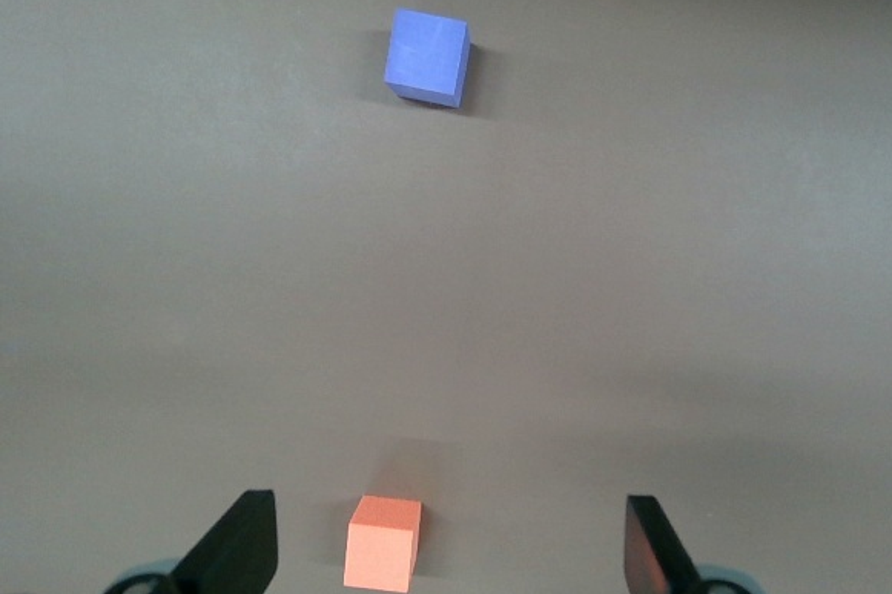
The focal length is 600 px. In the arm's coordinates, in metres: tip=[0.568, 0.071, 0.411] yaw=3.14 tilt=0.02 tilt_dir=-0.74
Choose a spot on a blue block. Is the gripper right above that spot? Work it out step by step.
Blue block: pixel (427, 45)
Spot straight below the gripper: (485, 305)
Error right in the picture ≈ -0.043 m
Error up in the picture ≈ 0.227 m
Picture right, in the arm's axes = (cos(yaw), sin(yaw)) = (cos(3.14), sin(3.14)) = (-1.000, 0.002)
Picture up, in the arm's axes = (-sin(yaw), cos(yaw)) = (-0.002, -1.000)
Move = error right × picture right + error up × picture up = -0.043 × (-1.000, 0.002) + 0.227 × (-0.002, -1.000) = (0.043, -0.227) m
Goal = tip + move = (0.568, 0.071) + (0.043, -0.227) = (0.611, -0.156) m
Length of the move = √(0.043² + (-0.227)²) = 0.231 m
Lined up (within 0.02 m)? 0.231 ≥ 0.02, so no
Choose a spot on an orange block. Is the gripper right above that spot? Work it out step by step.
Orange block: pixel (384, 528)
Spot straight below the gripper: (485, 305)
Error right in the picture ≈ -0.096 m
Error up in the picture ≈ -0.201 m
Picture right, in the arm's axes = (cos(yaw), sin(yaw)) = (cos(3.14), sin(3.14)) = (-1.000, 0.002)
Picture up, in the arm's axes = (-sin(yaw), cos(yaw)) = (-0.002, -1.000)
Move = error right × picture right + error up × picture up = -0.096 × (-1.000, 0.002) + (-0.201) × (-0.002, -1.000) = (0.096, 0.201) m
Goal = tip + move = (0.568, 0.071) + (0.096, 0.201) = (0.664, 0.272) m
Length of the move = √(0.096² + 0.201²) = 0.223 m
Lined up (within 0.02 m)? 0.223 ≥ 0.02, so no
